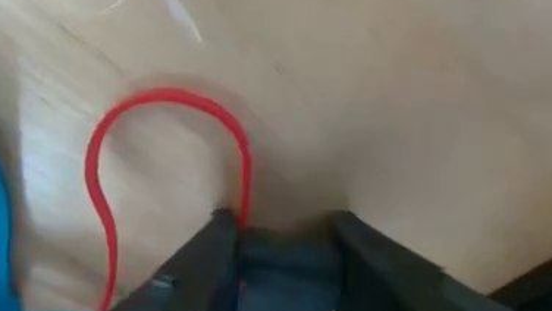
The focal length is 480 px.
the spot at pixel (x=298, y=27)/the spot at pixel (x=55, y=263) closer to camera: The spot at pixel (x=298, y=27)
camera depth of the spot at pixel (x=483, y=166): 0.10 m
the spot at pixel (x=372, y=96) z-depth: 0.09 m
